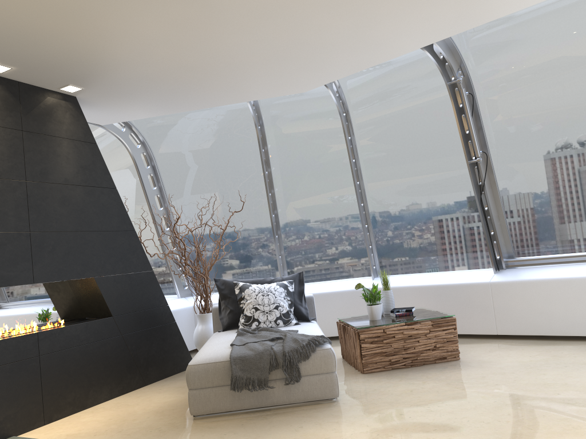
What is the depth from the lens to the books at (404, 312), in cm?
520.0
